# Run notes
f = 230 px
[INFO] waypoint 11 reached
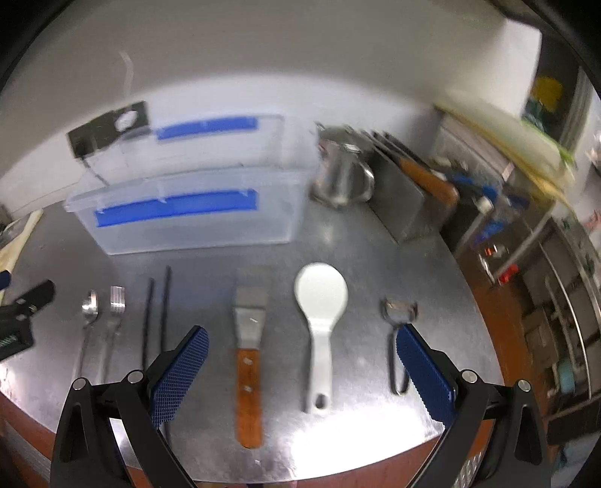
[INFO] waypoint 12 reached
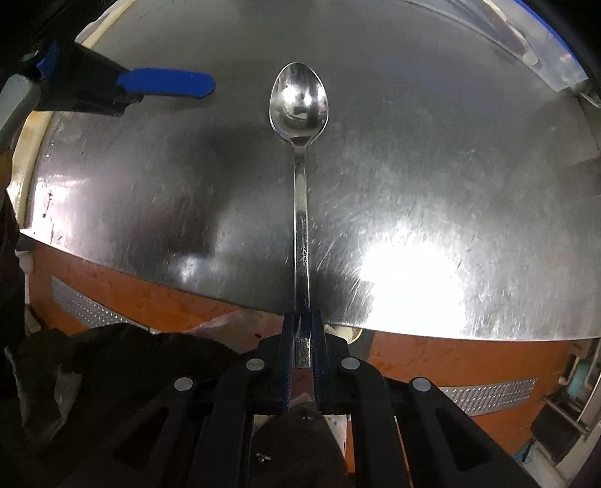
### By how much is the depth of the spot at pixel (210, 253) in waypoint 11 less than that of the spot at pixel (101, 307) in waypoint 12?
782 mm

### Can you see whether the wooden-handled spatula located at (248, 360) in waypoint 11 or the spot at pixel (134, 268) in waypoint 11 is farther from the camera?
the spot at pixel (134, 268) in waypoint 11

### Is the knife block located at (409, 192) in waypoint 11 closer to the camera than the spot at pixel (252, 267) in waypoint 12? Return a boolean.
false

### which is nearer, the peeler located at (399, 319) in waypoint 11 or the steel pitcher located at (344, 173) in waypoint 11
the peeler

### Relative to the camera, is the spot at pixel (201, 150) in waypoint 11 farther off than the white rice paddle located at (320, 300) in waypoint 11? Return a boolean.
true

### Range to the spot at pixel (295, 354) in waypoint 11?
267 mm

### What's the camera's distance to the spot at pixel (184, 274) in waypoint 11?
328 mm

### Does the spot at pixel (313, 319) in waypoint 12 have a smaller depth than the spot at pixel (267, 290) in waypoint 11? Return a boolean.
true

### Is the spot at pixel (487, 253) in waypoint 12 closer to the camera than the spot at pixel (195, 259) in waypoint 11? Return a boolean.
true

